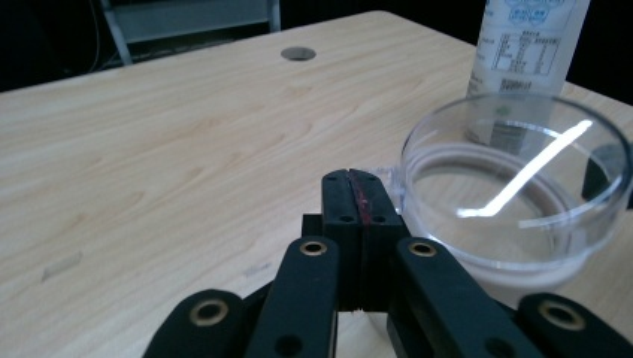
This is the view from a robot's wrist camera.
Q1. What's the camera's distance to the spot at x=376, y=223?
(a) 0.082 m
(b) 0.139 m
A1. a

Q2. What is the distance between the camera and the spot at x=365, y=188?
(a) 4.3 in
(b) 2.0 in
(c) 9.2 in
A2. a

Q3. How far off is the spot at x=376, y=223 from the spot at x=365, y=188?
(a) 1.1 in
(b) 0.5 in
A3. a

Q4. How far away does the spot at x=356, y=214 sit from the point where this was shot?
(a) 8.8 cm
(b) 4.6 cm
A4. a

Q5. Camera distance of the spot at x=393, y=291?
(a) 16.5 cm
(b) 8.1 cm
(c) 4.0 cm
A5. b

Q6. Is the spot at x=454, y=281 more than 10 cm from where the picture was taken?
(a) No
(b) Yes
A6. a

